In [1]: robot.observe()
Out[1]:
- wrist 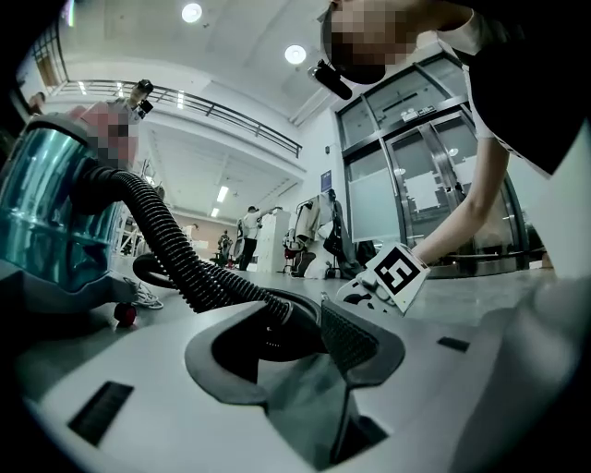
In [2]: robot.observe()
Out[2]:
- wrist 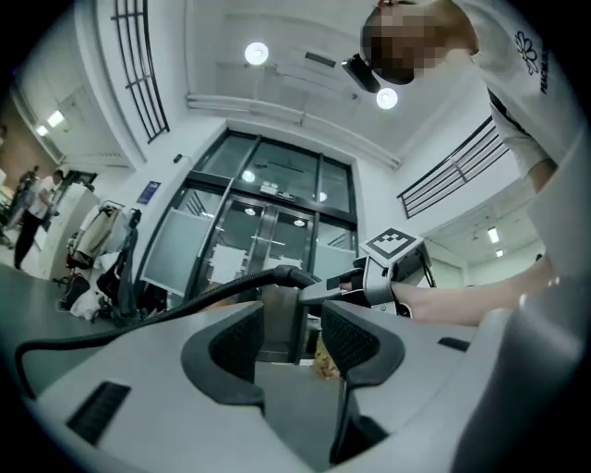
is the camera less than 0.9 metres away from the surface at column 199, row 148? No.
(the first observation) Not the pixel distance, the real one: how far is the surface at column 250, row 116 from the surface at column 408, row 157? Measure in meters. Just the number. 3.87
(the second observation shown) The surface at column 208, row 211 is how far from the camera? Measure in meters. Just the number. 2.16
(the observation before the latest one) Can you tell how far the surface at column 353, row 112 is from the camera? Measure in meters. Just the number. 3.07
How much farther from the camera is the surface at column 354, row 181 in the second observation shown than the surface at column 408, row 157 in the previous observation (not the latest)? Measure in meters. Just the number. 1.48
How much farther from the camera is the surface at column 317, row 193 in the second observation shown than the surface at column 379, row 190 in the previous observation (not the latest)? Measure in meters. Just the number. 0.71
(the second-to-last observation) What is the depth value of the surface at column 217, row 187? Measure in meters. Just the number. 4.39
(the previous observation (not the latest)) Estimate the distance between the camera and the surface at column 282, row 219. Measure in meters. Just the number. 3.36
